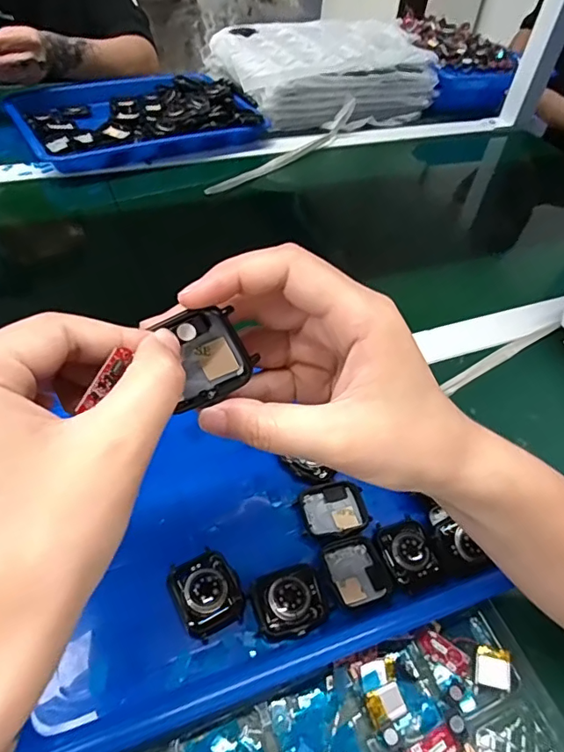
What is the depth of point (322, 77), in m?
0.833
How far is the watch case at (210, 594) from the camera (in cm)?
30.7
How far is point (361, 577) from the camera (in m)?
0.321
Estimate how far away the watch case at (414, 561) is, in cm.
33.3
